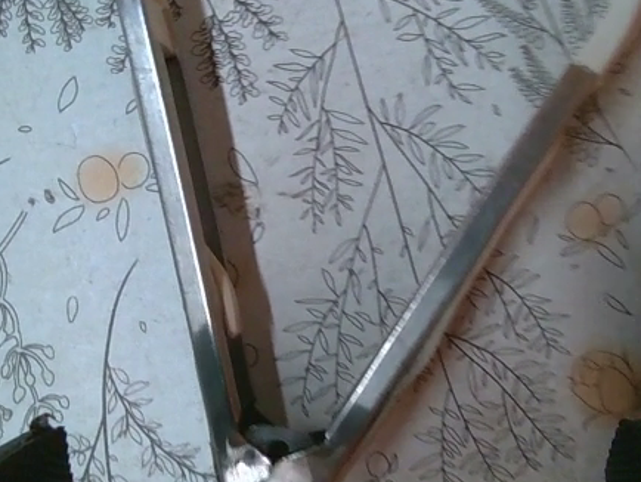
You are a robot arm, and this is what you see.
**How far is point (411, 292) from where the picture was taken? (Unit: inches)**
approx. 6.0 in

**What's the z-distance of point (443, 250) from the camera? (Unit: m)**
approx. 0.152 m

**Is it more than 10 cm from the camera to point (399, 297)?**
yep

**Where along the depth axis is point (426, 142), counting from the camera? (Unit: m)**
approx. 0.154 m

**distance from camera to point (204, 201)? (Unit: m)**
approx. 0.150 m

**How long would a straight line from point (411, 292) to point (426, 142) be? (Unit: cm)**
approx. 4.0 cm

